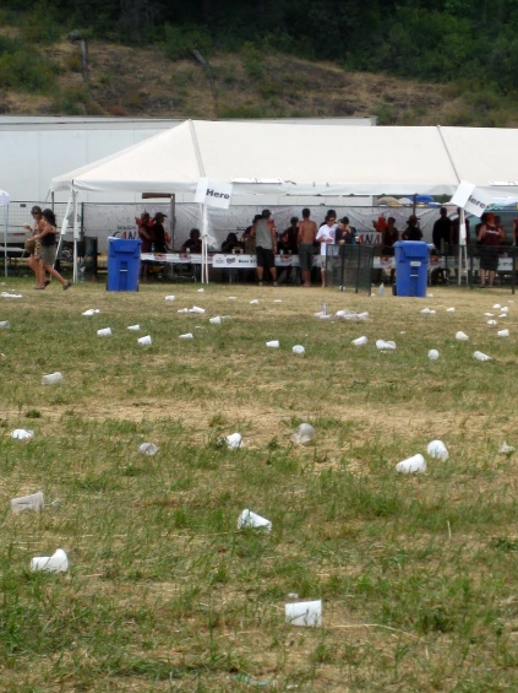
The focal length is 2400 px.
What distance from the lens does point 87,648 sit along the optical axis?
22.5 ft

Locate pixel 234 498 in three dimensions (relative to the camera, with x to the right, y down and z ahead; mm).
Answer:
(-106, 657, 10370)

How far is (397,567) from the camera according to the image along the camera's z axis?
8.48 m

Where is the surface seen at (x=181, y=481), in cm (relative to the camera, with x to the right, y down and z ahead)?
(-35, 61, 1091)

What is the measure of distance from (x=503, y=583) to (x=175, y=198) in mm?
48399

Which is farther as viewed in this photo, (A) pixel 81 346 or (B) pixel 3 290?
(B) pixel 3 290

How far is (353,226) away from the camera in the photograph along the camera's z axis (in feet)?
185

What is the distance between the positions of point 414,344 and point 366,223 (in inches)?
1327

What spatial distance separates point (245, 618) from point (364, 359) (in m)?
13.0

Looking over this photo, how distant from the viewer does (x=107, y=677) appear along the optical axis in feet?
21.2

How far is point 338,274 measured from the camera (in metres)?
47.5

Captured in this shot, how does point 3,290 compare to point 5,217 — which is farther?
point 5,217

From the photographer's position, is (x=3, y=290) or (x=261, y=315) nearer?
(x=261, y=315)

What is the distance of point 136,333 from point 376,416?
1009 cm

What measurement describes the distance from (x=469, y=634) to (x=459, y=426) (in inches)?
273

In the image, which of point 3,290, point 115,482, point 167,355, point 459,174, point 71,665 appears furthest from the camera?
point 459,174

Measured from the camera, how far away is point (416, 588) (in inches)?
313

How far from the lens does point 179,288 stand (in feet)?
147

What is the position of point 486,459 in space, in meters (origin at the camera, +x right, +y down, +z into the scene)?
(1.15, 0.57, 12.10)

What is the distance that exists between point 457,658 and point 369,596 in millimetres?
1048

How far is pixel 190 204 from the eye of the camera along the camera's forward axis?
55.5 meters

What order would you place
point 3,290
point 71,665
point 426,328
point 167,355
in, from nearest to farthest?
point 71,665, point 167,355, point 426,328, point 3,290

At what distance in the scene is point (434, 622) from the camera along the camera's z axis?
7.33 metres
